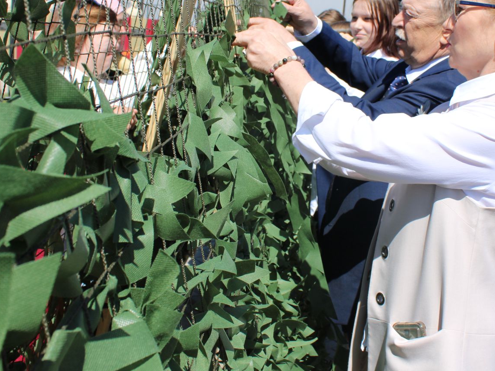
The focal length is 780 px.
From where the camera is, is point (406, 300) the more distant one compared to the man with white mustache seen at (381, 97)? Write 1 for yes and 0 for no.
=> 0
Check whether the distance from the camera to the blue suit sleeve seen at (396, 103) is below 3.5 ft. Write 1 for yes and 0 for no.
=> 0
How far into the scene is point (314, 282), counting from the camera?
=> 7.4 ft
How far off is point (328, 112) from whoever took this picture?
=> 5.5 ft
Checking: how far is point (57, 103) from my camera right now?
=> 3.9 ft
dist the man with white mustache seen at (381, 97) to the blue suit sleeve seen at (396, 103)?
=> 1.0 ft
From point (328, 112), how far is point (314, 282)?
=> 2.5 ft
